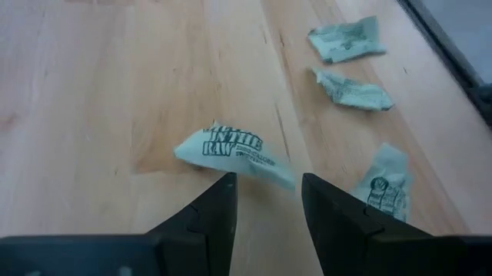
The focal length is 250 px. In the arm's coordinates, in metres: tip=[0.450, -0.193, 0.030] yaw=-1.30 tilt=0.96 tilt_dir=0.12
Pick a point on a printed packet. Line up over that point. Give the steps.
Printed packet: at (234, 146)
Where the gripper would land: (271, 183)
Gap right in the picture ≈ -0.018 m
Gap up in the picture ≈ 0.012 m
Picture right, in the arm's axes = (cos(yaw), sin(yaw)) = (cos(-1.30), sin(-1.30)) = (0.267, -0.964)
Picture up, in the arm's axes = (-sin(yaw), cos(yaw)) = (0.964, 0.267)
Move = gap right · picture right + gap up · picture up = -0.018 · (0.267, -0.964) + 0.012 · (0.964, 0.267) = (0.007, 0.021) m
New position = tip + move = (0.450, -0.193) + (0.007, 0.021) = (0.457, -0.172) m
Distance to move = √(0.007² + 0.021²) = 0.022 m
Already lined up (within 0.02 m)? 0.022 ≥ 0.02, so no
